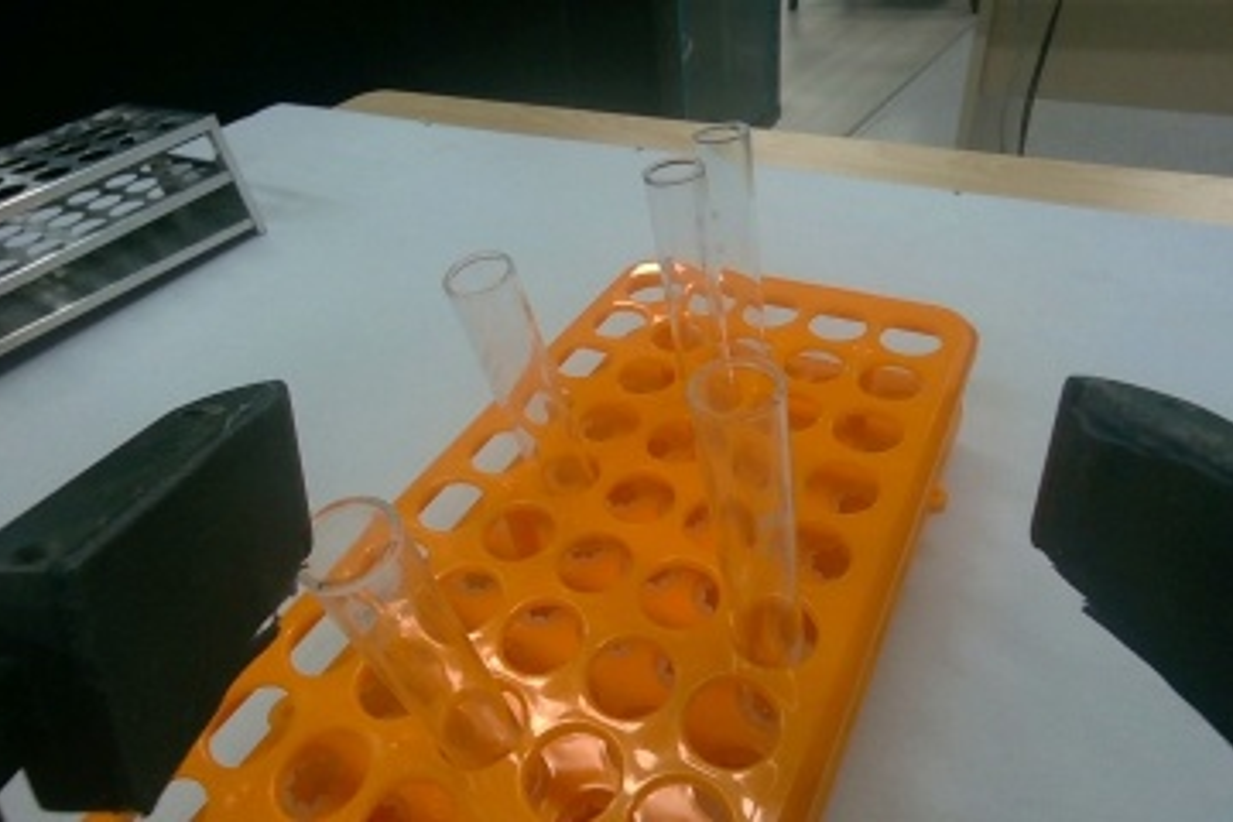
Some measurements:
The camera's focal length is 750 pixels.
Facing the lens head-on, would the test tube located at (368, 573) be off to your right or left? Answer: right
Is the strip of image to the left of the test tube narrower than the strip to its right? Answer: yes
